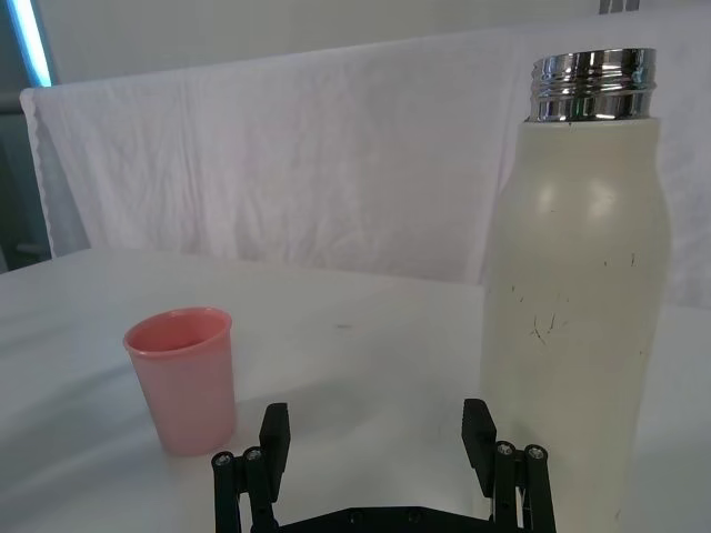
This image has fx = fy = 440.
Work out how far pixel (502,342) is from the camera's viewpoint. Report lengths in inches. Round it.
7 inches.

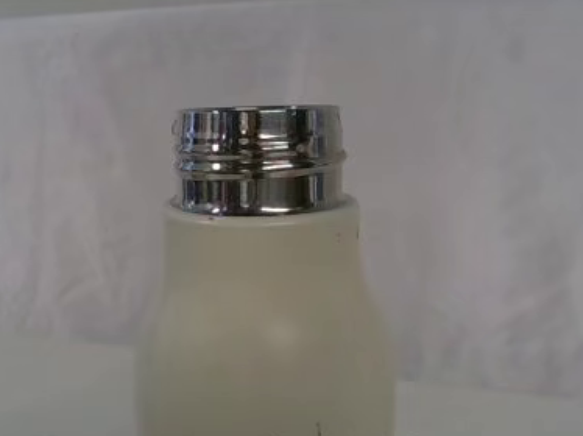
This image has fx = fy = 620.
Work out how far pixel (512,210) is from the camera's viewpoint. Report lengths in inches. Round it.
21 inches.

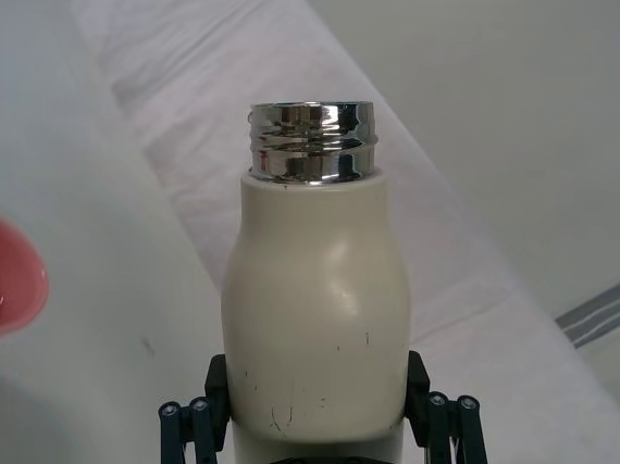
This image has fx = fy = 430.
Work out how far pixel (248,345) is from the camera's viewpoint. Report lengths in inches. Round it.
5 inches.

